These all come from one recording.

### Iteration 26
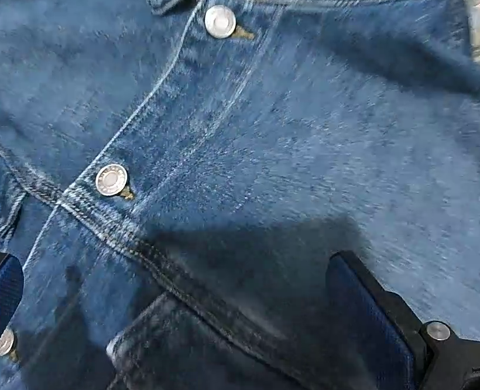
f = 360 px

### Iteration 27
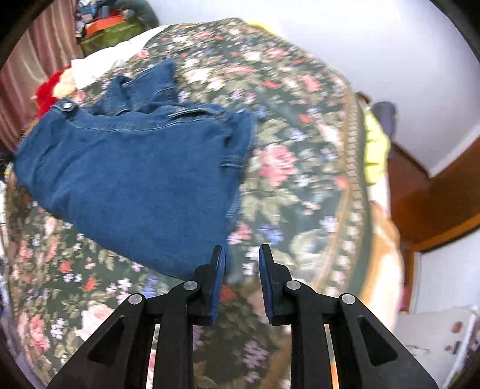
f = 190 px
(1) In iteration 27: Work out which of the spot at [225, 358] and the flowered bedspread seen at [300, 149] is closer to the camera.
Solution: The spot at [225, 358]
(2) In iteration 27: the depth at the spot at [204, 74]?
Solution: 0.276 m
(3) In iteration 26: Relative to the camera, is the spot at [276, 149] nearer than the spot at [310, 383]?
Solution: Nope
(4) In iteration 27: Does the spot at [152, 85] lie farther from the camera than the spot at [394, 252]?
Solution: Yep
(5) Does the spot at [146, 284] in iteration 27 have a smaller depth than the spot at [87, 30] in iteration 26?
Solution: Yep
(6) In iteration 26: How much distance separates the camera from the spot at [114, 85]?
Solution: 0.172 m
